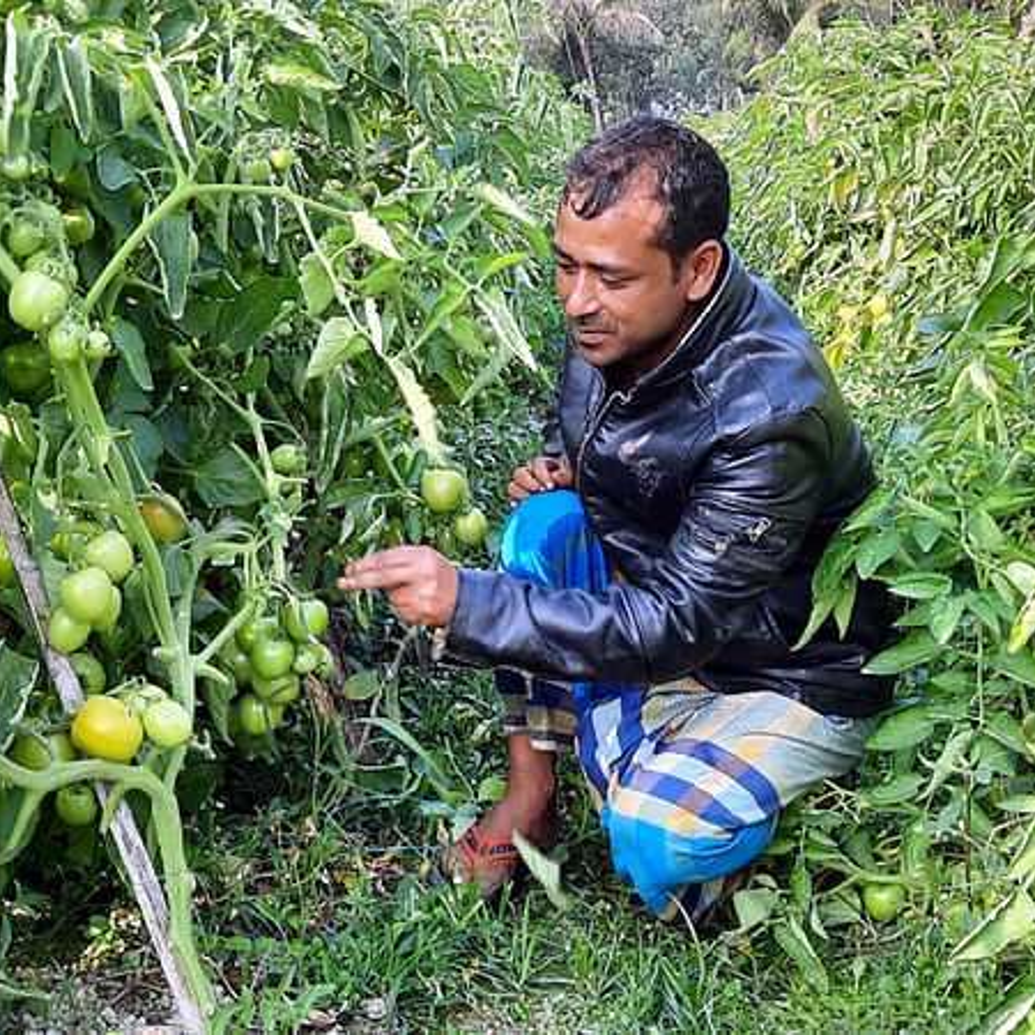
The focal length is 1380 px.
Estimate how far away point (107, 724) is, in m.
1.260
